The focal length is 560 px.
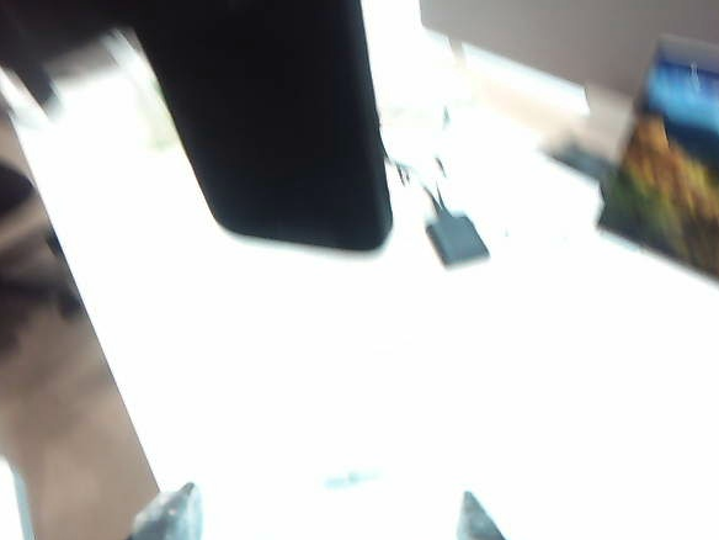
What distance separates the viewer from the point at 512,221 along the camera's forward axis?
2.107 ft

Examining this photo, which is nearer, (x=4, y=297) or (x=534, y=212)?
(x=534, y=212)

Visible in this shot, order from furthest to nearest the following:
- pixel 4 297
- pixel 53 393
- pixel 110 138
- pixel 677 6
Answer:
1. pixel 4 297
2. pixel 53 393
3. pixel 110 138
4. pixel 677 6

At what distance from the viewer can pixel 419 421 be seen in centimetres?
47.6

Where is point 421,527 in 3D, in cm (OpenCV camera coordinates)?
(4.6, 19.0, 41.3)

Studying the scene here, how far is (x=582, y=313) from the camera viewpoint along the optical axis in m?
0.52

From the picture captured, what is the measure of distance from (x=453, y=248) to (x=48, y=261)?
69.01 inches

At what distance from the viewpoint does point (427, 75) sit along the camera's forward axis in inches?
37.29

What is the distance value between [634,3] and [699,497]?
54.3 centimetres

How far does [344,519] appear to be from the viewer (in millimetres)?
427

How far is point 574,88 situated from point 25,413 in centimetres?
155.0

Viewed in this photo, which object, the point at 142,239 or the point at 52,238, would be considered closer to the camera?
the point at 142,239

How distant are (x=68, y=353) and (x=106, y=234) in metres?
1.09

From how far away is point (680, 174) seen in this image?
0.52 meters

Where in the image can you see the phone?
(276, 115)

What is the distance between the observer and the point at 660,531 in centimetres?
38.1

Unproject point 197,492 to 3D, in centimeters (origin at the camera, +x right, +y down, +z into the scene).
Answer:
(-13.2, 18.2, 46.4)

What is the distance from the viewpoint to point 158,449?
0.50 metres
